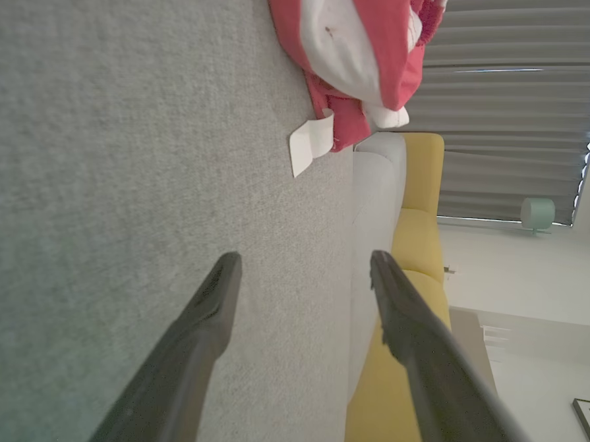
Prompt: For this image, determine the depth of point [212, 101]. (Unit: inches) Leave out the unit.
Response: 4.9

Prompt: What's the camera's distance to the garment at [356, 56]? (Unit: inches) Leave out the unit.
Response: 6.4

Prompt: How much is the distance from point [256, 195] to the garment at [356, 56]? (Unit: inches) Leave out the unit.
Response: 3.4

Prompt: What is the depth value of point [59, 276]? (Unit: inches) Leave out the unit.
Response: 3.2

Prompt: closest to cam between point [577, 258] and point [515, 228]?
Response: point [577, 258]

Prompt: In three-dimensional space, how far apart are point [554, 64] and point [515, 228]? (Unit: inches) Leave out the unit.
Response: 62.0

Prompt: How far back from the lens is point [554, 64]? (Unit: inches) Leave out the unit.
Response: 113.2

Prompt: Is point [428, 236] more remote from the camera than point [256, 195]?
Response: Yep.

